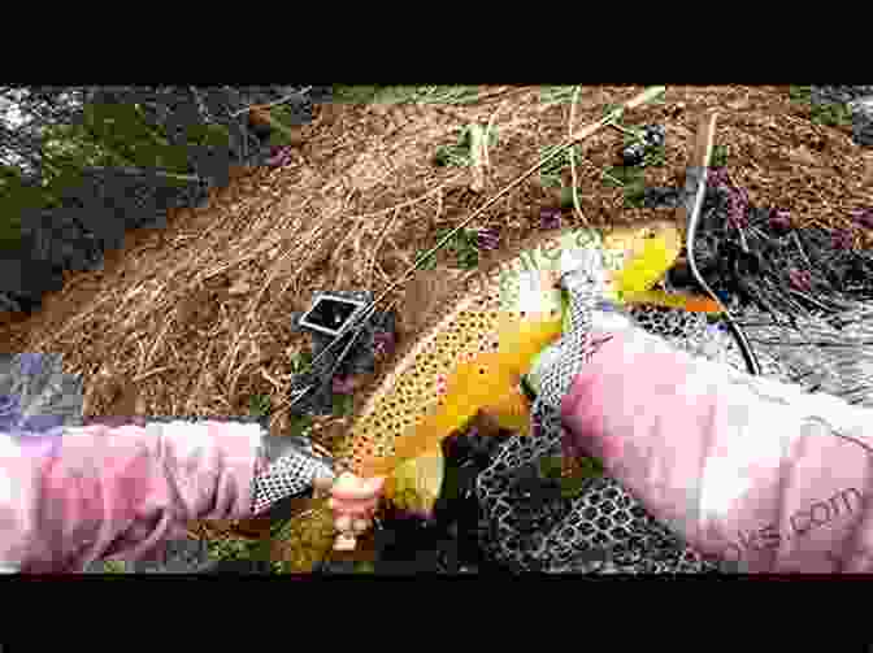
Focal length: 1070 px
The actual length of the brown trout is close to 56 centimeters.
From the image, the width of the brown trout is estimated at 16 centimeters.
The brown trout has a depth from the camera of 117 centimeters.
